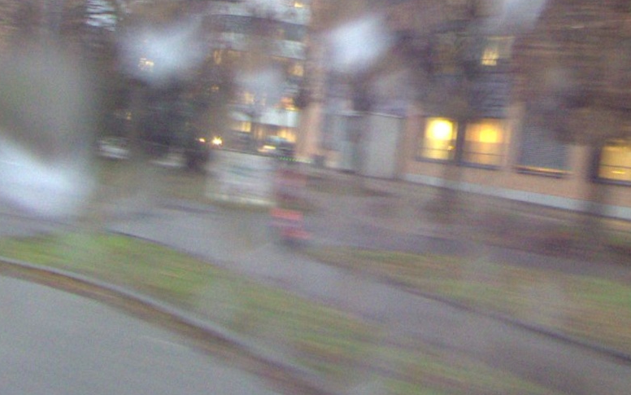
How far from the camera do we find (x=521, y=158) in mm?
27945

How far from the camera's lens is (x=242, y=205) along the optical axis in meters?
15.4

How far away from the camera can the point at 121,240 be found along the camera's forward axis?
1002 cm

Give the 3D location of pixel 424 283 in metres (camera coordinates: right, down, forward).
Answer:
(1.25, 0.93, 9.07)

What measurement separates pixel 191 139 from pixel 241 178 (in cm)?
757

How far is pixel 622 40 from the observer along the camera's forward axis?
1195cm

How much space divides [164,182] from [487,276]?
1127 centimetres

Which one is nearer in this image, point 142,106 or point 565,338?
point 565,338

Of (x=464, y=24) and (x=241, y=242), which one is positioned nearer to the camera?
(x=241, y=242)

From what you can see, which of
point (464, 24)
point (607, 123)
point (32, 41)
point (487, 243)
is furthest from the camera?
point (32, 41)

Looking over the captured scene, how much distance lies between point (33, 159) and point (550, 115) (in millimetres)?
9243

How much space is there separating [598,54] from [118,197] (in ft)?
29.0

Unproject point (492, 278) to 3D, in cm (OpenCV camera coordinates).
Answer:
(221, 98, 989)

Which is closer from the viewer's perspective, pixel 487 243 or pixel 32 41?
pixel 487 243

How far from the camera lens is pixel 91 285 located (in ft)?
23.9

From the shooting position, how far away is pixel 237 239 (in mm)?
11597

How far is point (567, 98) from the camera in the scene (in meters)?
13.9

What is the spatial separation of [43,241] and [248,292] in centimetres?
320

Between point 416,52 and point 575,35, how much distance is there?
453cm

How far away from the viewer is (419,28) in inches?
696

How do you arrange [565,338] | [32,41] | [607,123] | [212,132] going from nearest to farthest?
[565,338], [607,123], [32,41], [212,132]

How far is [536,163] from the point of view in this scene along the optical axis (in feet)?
88.8

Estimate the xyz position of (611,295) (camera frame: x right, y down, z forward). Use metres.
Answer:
(3.52, 1.12, 9.35)
